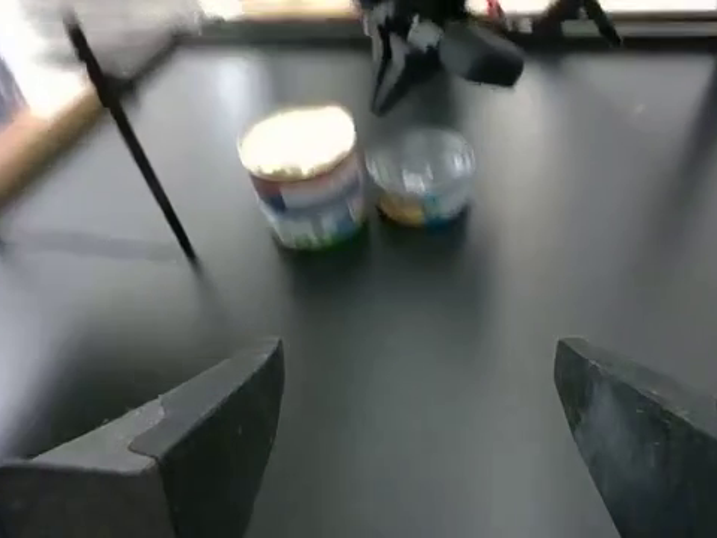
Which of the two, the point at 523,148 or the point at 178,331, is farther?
the point at 523,148

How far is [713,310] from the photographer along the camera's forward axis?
11.70 inches

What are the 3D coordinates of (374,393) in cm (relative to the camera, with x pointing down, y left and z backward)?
(7.5, -1.0, -28.9)

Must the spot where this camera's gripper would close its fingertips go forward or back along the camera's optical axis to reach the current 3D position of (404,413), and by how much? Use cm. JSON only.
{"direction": "forward", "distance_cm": 16.9}

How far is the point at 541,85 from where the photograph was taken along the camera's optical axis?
20.14 inches

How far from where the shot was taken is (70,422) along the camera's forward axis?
0.304 meters

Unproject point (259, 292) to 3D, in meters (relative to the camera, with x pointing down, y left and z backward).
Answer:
(0.017, 0.073, -0.358)

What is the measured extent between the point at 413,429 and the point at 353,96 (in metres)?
0.393

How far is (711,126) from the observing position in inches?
16.90

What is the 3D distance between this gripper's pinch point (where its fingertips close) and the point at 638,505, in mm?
49

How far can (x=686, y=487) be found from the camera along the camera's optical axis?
66 mm

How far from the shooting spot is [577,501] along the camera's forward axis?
9.20 inches

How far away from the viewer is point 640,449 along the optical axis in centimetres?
7.6

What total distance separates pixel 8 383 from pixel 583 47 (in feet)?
2.124

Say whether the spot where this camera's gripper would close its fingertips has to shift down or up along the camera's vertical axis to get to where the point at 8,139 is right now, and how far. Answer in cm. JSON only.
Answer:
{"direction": "up", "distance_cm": 8.5}

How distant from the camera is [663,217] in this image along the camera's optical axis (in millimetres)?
359

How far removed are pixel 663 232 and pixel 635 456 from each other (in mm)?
331

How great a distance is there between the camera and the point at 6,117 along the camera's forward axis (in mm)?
253

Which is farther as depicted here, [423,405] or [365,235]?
[365,235]

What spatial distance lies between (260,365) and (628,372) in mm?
66

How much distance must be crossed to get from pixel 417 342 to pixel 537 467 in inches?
3.95

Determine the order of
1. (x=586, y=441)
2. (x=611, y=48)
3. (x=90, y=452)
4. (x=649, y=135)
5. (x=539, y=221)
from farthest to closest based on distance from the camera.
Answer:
(x=611, y=48)
(x=649, y=135)
(x=539, y=221)
(x=586, y=441)
(x=90, y=452)

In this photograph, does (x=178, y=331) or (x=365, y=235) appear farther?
(x=365, y=235)

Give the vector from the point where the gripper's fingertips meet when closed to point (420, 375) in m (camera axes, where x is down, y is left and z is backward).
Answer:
(0.045, -0.023, -0.184)

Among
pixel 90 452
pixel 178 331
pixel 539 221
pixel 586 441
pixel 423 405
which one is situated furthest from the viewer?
pixel 539 221

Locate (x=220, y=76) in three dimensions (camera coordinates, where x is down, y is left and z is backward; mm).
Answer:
(-242, 174, -617)

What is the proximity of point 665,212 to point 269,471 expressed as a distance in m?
0.338
